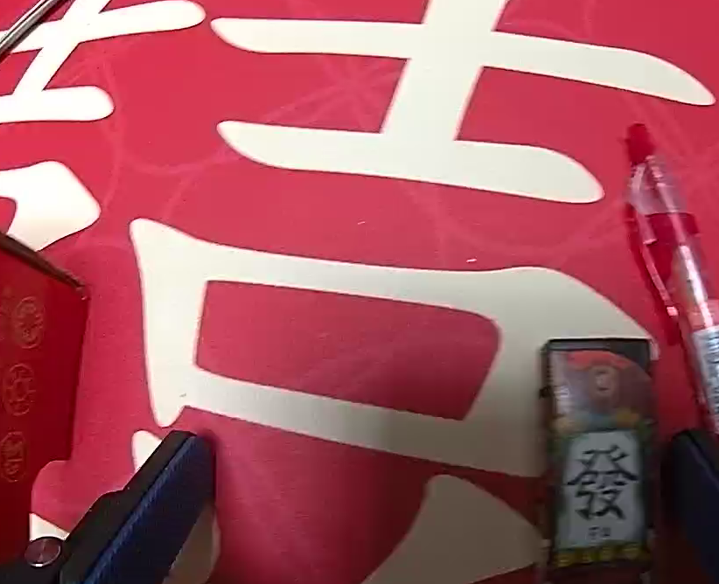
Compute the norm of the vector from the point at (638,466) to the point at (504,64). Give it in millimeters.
Looks like 112 mm.
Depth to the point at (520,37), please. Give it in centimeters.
14.1 cm or so.
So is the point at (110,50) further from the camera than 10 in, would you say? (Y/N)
N
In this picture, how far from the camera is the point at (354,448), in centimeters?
11.7 cm.
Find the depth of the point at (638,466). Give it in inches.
Around 3.8 in.
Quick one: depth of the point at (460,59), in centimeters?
That's 14.1 cm.
